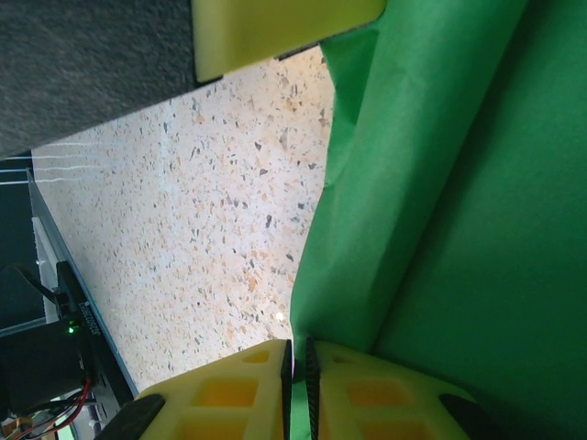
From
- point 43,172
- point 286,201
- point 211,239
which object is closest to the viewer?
point 286,201

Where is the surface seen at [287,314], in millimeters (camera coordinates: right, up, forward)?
(-2, -27, 106)

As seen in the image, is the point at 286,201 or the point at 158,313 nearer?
the point at 286,201

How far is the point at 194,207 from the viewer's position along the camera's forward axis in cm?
13.9

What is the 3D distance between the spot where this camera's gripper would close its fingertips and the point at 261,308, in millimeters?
27

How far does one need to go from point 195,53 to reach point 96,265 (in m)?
0.28

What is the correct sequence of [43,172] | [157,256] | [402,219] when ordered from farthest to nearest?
[43,172]
[157,256]
[402,219]

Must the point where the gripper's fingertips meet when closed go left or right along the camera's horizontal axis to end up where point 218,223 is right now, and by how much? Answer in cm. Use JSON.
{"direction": "left", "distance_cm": 2.8}

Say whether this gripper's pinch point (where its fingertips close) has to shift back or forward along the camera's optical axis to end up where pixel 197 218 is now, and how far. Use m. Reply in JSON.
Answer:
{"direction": "forward", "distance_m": 0.046}

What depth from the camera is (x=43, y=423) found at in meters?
0.29

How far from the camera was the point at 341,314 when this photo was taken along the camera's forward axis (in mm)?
82

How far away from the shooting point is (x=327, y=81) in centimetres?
8.1

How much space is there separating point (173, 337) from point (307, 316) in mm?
116

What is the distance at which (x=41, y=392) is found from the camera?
27.7cm

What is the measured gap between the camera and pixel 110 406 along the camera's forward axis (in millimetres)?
283

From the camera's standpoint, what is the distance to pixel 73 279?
35.4cm

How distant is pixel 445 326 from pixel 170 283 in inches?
5.37

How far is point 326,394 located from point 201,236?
0.09 metres

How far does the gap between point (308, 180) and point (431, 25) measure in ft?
0.15

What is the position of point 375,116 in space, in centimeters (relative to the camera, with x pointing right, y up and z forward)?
(1.5, 2.0, 6.7)

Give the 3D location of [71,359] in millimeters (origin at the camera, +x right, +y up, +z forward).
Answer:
(-184, -112, 292)

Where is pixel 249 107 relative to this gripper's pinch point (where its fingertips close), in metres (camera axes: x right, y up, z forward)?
(-0.014, 0.068, 0.011)

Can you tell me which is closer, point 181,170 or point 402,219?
point 402,219

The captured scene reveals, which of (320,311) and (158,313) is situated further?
(158,313)

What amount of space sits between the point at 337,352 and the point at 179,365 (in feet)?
0.42

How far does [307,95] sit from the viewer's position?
86 millimetres

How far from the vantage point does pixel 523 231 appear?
0.06m
